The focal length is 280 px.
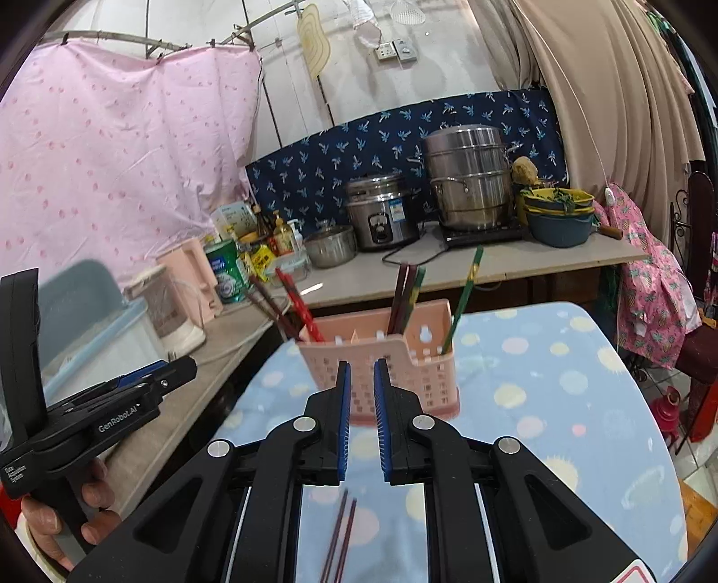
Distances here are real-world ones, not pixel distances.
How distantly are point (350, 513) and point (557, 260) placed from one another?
70.2 centimetres

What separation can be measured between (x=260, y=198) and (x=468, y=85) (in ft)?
3.757

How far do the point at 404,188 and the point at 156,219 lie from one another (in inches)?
33.67

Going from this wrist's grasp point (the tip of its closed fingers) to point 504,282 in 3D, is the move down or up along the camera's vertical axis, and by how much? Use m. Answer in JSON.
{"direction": "up", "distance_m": 0.090}

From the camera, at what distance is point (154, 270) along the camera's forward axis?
1.754 feet

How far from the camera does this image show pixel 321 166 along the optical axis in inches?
44.18

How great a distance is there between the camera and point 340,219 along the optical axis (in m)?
1.260

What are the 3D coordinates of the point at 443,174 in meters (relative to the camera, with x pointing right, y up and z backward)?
(0.245, 0.378, -0.742)

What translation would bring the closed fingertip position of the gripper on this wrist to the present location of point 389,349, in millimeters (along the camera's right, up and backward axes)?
(30, -15, -166)

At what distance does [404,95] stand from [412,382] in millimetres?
1230

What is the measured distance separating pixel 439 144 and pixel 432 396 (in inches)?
27.69

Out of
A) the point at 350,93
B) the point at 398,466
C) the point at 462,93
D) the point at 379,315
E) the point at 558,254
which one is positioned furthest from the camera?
the point at 350,93

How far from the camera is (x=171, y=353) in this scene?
20.52 inches

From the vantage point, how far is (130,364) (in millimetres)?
346

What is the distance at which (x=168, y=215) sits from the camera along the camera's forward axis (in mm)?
740

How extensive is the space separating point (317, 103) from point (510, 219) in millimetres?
1006

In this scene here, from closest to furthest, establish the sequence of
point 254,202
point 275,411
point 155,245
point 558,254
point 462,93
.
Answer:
point 275,411, point 558,254, point 155,245, point 462,93, point 254,202

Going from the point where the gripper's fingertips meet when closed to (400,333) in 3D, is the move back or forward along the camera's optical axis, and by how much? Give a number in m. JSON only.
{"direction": "forward", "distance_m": 0.161}

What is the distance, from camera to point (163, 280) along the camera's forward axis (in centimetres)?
60.7

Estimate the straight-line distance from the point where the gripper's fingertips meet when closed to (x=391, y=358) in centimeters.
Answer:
17.8

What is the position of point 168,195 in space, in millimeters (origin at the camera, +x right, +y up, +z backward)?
(-665, 364, -739)

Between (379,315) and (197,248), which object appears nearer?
(379,315)

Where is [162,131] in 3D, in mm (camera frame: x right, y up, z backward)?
(-738, 633, -686)

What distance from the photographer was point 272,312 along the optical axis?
0.315 m

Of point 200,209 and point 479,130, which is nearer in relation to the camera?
point 479,130

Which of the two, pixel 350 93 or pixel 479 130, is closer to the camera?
pixel 479 130

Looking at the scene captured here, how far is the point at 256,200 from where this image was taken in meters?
1.263
